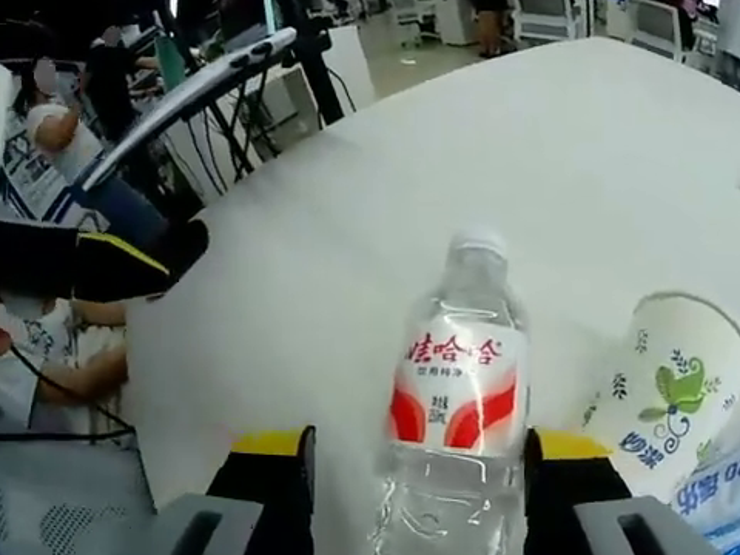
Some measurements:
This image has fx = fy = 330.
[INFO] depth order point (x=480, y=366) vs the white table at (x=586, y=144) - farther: white table at (x=586, y=144)
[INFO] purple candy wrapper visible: NO.
